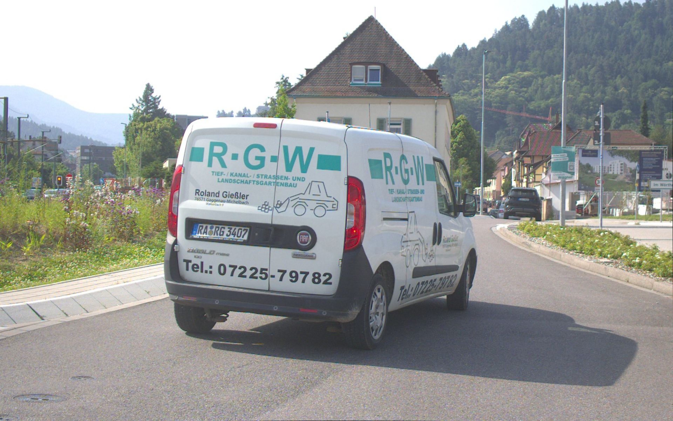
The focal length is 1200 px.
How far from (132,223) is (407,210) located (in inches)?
458

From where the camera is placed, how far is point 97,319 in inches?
437

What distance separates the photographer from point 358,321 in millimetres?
9177

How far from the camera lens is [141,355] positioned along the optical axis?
372 inches

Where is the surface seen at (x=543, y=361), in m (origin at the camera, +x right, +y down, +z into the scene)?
(1.70, 1.25, 9.75)

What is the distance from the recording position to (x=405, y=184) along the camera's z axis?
10.1m

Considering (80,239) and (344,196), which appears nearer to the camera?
(344,196)

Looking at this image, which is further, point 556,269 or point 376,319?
point 556,269

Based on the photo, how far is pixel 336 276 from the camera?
9004 millimetres

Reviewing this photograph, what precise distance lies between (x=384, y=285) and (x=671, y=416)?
2.82 metres

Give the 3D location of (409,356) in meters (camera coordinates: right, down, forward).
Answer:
(0.61, 1.21, 9.73)

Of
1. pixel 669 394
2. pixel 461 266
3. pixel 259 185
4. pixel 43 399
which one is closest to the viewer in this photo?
pixel 43 399

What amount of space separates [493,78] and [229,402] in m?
52.2

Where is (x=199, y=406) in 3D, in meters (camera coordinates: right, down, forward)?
(-0.86, 1.27, 7.69)

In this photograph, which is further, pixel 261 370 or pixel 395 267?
pixel 395 267

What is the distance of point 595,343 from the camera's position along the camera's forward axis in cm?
1078

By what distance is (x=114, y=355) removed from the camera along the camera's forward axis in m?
9.30

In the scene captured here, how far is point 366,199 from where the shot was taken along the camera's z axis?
30.1 ft

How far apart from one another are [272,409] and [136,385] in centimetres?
112

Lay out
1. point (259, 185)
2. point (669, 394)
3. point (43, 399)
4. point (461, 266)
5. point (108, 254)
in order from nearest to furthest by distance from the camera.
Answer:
point (43, 399), point (669, 394), point (259, 185), point (461, 266), point (108, 254)

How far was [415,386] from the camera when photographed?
838cm

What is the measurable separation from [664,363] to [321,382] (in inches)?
123

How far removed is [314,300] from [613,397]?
2.31 m
